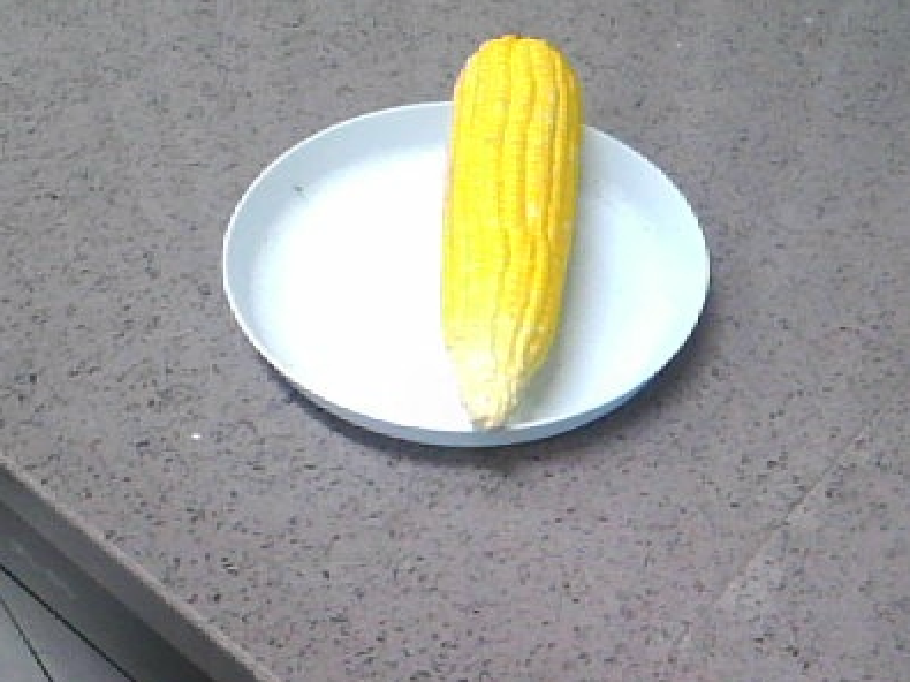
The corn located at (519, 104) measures 5 cm across.
